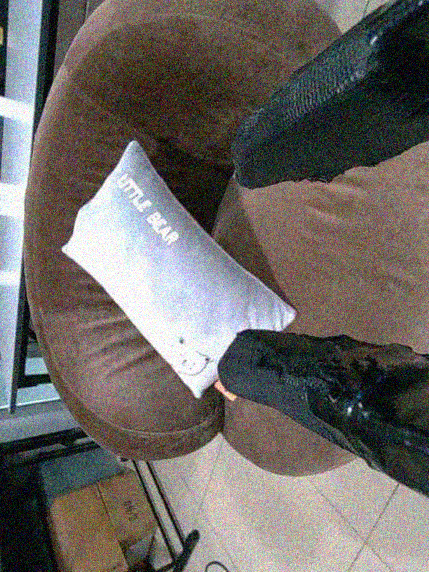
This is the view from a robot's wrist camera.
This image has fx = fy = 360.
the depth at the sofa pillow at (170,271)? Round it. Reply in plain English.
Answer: Roughly 61 centimeters from the viewpoint.
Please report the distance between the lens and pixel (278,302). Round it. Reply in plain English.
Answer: Pixel (278,302) sits about 60 centimeters away.
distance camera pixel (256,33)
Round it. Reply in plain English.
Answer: Estimated at 50 centimeters.
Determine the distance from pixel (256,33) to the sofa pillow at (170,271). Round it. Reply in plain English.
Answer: Roughly 36 centimeters in a straight line.
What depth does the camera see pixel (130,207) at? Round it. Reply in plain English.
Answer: Maybe 62 centimeters.
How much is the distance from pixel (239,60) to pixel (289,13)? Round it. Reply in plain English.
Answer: Around 8 centimeters, point to point.
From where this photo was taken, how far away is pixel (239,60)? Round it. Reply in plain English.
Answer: 53 centimeters or so.
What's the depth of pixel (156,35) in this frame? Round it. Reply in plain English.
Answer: Estimated at 53 centimeters.
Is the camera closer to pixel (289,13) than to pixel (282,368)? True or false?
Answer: false
